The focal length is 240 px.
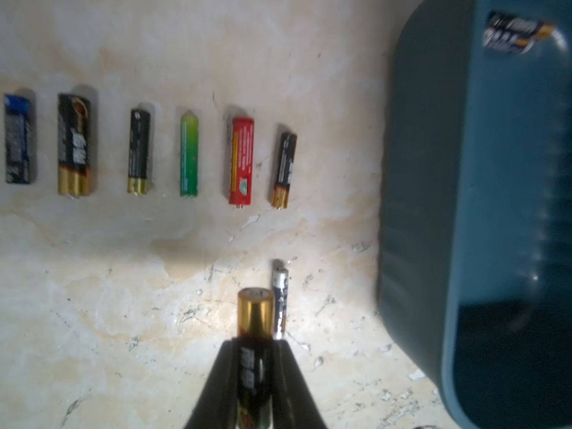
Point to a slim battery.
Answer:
[280,301]

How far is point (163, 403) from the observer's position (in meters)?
0.15

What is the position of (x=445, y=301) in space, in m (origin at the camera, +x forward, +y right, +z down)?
(0.112, 0.068, 0.036)

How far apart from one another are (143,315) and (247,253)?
0.07 meters

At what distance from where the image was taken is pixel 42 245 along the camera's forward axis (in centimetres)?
12.2

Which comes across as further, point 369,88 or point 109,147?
point 369,88

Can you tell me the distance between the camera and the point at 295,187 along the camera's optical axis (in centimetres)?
15.8

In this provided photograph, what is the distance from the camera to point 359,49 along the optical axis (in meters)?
0.16

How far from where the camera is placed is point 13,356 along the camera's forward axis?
0.405 ft

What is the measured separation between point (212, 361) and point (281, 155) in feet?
0.44

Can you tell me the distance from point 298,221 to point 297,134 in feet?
0.17

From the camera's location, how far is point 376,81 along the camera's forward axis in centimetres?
16.4

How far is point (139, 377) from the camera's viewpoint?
0.470ft

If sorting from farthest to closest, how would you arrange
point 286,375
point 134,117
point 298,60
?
point 298,60 → point 134,117 → point 286,375

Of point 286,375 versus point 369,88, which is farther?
point 369,88

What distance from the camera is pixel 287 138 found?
144 mm

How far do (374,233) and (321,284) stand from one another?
51 mm

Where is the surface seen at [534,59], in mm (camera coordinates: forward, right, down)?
(191, 175, -103)
